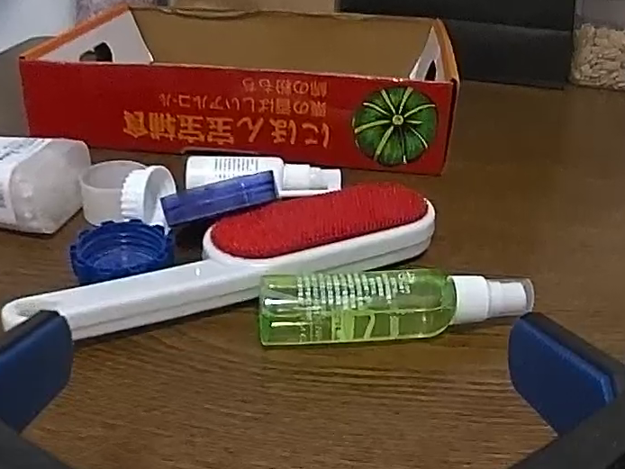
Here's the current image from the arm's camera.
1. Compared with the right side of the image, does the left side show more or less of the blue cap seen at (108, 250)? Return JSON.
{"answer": "more"}
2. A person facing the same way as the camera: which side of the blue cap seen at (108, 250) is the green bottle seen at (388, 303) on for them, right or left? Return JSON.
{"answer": "right"}
